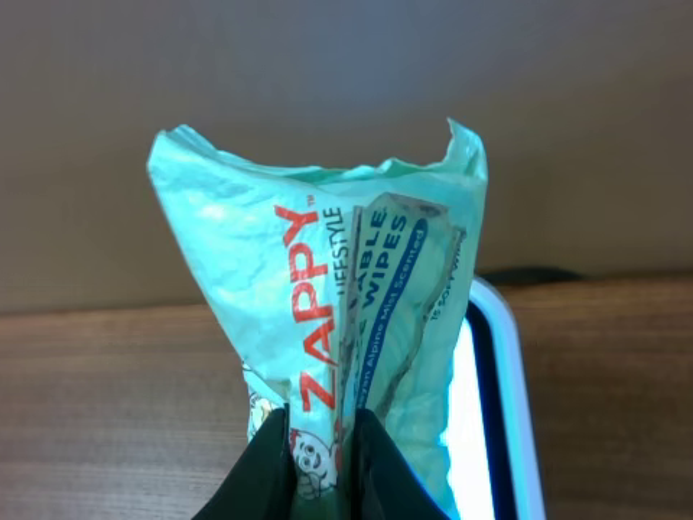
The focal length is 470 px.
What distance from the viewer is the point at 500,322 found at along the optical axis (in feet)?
0.495

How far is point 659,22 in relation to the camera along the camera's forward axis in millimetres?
132

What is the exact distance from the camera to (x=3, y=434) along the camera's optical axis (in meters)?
0.268

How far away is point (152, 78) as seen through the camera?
0.156 m

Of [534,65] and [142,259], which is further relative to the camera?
[142,259]

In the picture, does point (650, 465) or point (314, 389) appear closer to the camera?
point (314, 389)

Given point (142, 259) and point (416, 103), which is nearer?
point (416, 103)

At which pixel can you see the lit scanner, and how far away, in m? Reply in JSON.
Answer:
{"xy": [488, 405], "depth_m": 0.145}

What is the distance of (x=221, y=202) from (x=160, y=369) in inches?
8.51

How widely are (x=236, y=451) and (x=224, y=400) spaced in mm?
28

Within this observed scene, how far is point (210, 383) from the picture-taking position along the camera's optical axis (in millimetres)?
258

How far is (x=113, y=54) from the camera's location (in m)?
0.149

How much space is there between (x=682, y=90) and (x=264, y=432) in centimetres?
16.0

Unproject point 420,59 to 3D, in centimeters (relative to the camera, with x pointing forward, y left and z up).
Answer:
(14.5, -2.3, 6.2)

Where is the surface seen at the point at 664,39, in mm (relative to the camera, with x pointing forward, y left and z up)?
(136, -90, 63)

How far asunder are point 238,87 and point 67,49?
0.186 ft

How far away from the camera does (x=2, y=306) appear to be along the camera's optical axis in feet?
1.049

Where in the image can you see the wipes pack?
[328,275]

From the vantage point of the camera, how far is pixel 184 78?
0.510ft
